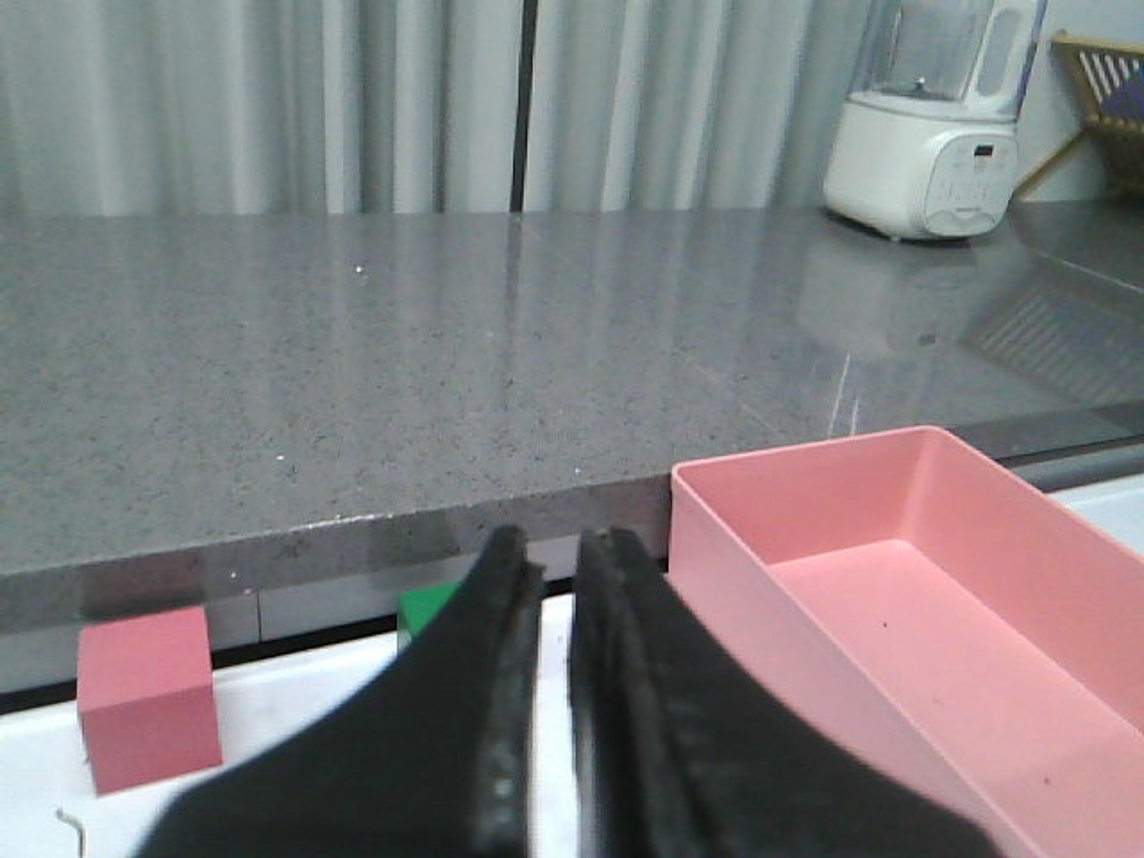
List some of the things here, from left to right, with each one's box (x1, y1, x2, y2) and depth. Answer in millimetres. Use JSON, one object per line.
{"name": "red block", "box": [77, 608, 222, 794], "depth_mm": 422}
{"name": "green block", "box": [397, 583, 459, 645], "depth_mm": 509}
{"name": "pink plastic bin", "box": [669, 427, 1144, 858], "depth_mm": 609}
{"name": "white blender", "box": [824, 0, 1046, 240], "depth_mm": 1102}

